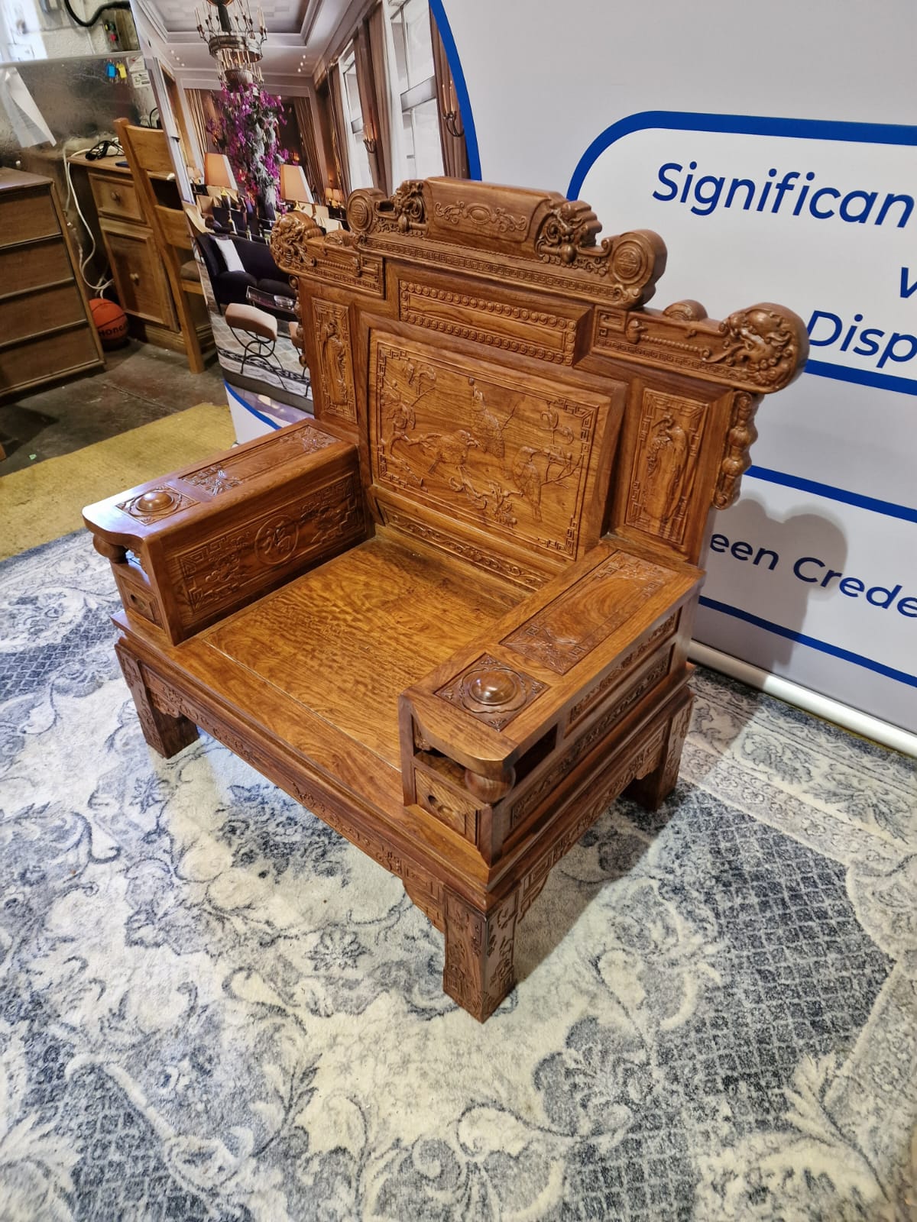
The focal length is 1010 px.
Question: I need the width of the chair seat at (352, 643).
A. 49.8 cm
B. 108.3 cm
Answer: A

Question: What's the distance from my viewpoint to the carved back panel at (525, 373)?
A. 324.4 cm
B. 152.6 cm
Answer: B

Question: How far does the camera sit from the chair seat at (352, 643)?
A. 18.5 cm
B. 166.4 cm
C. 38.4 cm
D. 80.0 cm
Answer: B

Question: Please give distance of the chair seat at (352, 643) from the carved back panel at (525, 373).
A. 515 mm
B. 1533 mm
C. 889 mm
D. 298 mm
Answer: A

